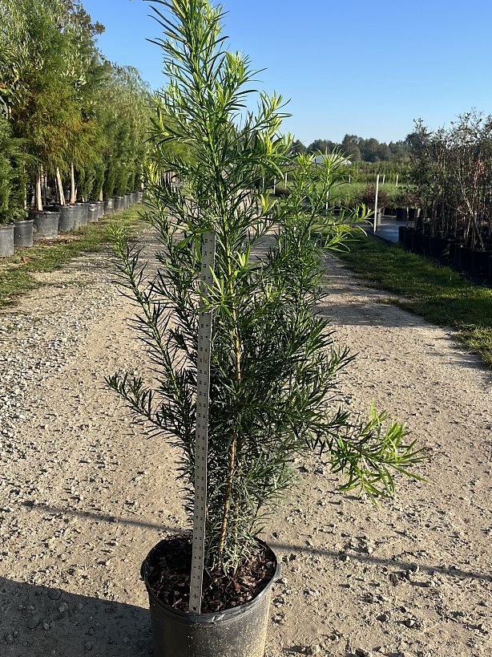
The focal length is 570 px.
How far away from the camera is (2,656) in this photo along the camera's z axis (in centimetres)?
247

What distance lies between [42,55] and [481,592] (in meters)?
13.3

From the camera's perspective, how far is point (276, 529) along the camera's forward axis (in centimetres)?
343

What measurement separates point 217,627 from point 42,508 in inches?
70.9

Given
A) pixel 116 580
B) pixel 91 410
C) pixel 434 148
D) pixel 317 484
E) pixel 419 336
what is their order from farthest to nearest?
pixel 434 148 → pixel 419 336 → pixel 91 410 → pixel 317 484 → pixel 116 580

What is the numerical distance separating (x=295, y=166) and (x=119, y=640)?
2167 mm

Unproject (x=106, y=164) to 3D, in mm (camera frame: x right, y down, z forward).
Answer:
(-5173, -6083, 20833)

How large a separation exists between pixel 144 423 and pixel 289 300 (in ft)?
9.78

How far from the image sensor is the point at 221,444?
7.14 feet

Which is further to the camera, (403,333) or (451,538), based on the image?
(403,333)

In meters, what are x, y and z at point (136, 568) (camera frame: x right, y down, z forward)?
(-0.58, 1.26, 3.02)

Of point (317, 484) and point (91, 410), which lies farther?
point (91, 410)

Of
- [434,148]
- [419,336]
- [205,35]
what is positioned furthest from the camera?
[434,148]

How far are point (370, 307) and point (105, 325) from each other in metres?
4.08

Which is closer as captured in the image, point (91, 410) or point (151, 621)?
point (151, 621)

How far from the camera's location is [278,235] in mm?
2034

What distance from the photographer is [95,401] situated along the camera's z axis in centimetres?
507

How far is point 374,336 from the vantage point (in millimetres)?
7357

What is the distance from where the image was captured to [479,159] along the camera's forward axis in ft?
40.5

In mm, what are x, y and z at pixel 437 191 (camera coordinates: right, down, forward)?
(4572, -3284, 13549)

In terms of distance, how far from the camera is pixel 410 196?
1985 cm

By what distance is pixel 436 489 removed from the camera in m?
3.86

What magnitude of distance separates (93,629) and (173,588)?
61 centimetres
